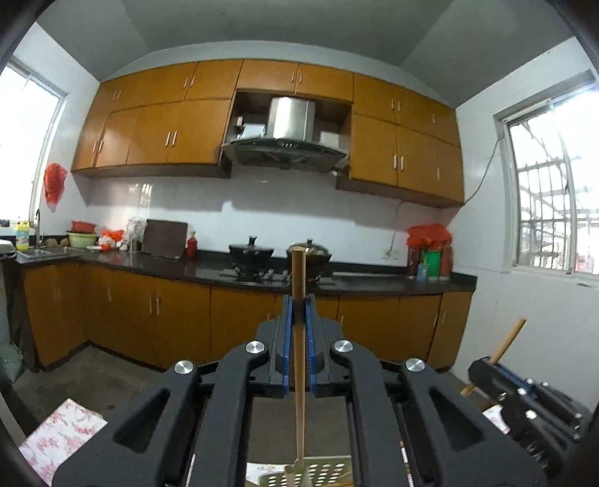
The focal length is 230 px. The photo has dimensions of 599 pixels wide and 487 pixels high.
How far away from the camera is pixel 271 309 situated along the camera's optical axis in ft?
4.258

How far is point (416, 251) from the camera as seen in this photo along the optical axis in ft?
6.048

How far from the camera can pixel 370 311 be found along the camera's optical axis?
4.475 feet

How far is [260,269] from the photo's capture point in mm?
1512

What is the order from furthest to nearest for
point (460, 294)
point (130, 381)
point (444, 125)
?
1. point (444, 125)
2. point (460, 294)
3. point (130, 381)

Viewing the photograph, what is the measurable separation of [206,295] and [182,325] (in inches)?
10.50

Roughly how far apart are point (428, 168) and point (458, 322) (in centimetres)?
126.7

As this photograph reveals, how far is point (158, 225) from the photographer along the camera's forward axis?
67.28 inches

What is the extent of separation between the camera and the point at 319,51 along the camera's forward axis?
59.12 inches

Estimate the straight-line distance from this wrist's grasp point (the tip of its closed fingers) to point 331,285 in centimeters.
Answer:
131.7

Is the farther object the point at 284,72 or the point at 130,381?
the point at 284,72

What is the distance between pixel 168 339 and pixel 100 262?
2.414 ft

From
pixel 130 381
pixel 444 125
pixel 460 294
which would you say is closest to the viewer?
pixel 130 381

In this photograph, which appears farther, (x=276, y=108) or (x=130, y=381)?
(x=276, y=108)

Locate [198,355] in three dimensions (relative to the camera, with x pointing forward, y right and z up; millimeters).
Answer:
(1256, -637, -713)

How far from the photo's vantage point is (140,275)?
1201 millimetres

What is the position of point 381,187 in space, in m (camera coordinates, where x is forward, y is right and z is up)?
(1.676, 0.639, 0.431)

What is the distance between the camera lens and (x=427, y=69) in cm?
138.0

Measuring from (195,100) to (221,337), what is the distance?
5.533 feet

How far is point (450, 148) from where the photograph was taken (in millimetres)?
1616

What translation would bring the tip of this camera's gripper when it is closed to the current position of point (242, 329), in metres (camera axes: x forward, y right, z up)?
(1.150, -0.336, -0.473)

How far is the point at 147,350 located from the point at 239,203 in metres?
1.353

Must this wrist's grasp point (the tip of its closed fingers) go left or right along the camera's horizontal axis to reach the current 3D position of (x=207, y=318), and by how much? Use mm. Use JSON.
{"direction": "left", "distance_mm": 546}

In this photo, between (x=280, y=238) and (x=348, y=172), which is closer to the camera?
(x=348, y=172)

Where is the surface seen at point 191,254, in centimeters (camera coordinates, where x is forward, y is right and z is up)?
(171.7, -85.6, -8.5)

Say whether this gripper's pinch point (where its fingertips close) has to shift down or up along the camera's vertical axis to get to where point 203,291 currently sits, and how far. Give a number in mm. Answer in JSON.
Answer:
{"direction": "down", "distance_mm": 246}

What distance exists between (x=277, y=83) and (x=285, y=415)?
2269mm
